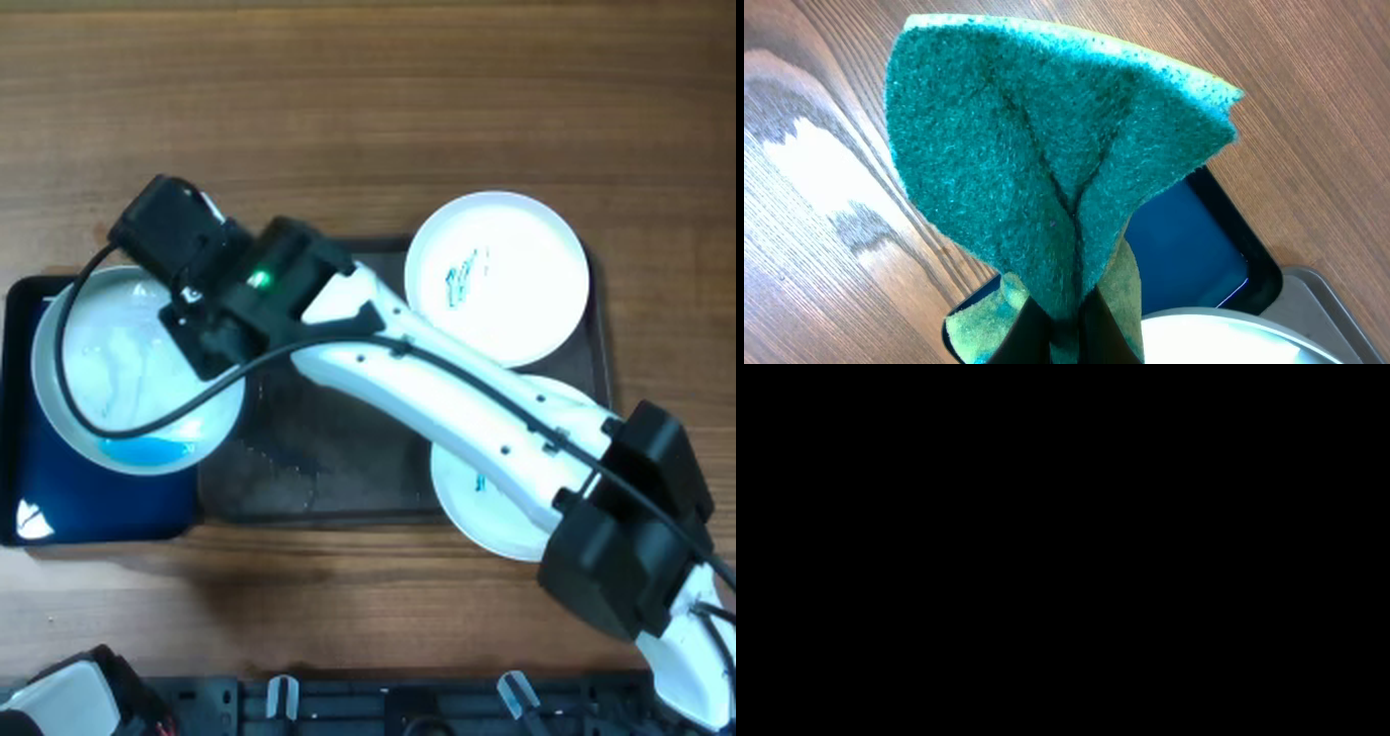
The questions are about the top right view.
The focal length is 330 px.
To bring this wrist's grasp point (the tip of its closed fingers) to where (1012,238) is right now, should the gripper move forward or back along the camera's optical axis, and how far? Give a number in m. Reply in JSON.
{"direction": "back", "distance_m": 0.020}

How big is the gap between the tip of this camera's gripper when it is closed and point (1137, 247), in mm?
239

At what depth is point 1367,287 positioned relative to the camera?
359 mm

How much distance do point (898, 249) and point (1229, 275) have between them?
323mm

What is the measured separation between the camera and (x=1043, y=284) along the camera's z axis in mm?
76

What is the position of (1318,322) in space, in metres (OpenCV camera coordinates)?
(0.271, 0.150, 0.349)

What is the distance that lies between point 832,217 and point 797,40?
15.8cm

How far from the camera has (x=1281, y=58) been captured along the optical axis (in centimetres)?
34.0

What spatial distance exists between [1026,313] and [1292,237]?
1.217 feet

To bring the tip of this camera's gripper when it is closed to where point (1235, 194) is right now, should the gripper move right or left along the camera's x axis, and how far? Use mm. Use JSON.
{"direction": "right", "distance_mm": 174}

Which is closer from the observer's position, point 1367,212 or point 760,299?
point 760,299

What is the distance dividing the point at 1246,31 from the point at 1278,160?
13.8 cm

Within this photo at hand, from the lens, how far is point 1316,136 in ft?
1.137

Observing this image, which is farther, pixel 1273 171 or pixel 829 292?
pixel 1273 171

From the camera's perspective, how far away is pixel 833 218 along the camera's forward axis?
292 mm

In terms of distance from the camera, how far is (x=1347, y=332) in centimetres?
34.9

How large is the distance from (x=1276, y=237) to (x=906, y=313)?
37.9 cm

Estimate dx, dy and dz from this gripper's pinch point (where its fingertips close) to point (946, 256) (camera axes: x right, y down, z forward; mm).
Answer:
(-112, 35, 210)

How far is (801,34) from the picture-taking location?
28.3 centimetres

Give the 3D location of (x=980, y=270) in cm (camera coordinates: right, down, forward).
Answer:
(-8.2, 8.3, 31.0)

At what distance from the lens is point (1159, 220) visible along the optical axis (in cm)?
32.3

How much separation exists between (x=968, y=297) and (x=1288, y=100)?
38.0 cm

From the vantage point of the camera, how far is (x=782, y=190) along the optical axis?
0.287 m

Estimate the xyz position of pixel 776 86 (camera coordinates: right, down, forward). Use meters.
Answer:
(-0.254, -0.084, 0.283)
